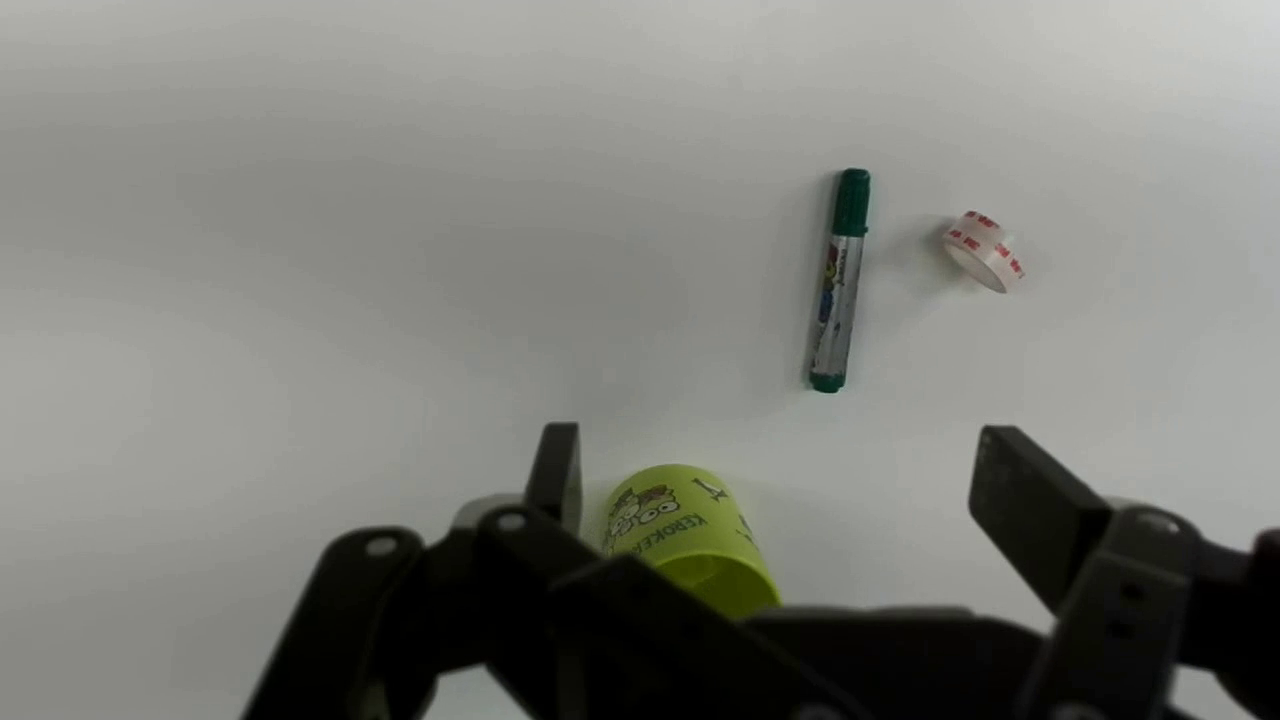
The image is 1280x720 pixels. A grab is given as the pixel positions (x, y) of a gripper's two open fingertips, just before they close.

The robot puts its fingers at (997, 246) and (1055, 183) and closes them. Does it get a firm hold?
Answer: No

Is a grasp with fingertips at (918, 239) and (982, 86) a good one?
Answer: No

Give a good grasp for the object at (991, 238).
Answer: [[945, 277], [1002, 217]]

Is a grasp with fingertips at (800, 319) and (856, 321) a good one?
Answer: Yes

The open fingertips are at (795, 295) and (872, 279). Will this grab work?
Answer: Yes

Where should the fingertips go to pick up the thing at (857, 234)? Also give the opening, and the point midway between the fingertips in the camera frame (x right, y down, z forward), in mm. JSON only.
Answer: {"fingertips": [[800, 279], [869, 284]], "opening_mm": 39, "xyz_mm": [104, -44, 396]}

